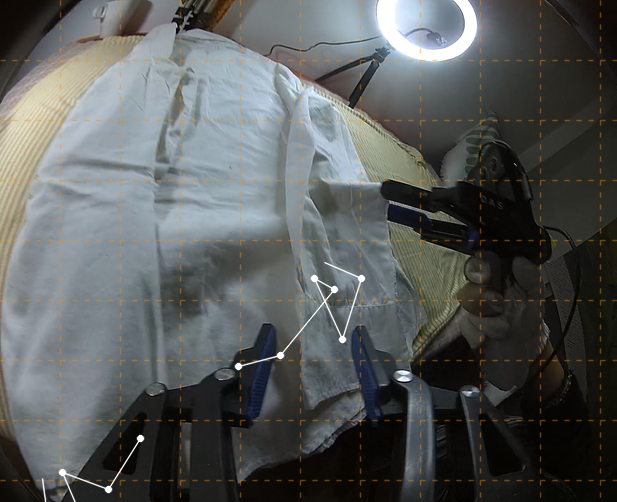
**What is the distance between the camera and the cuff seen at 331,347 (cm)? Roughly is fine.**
approx. 15 centimeters

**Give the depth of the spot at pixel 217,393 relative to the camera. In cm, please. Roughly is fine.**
approx. 7 centimeters

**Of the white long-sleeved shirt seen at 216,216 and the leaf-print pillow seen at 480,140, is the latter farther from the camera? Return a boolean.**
true

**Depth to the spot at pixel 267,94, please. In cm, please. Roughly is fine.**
approx. 27 centimeters

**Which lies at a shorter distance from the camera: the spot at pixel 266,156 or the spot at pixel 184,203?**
the spot at pixel 184,203

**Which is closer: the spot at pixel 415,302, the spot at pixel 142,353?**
the spot at pixel 142,353

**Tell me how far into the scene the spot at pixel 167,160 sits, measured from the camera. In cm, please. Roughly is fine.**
approx. 13 centimeters

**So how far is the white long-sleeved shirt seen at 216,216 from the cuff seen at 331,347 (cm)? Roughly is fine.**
approx. 11 centimeters

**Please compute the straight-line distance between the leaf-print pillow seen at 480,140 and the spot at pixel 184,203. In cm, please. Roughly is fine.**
approx. 104 centimeters

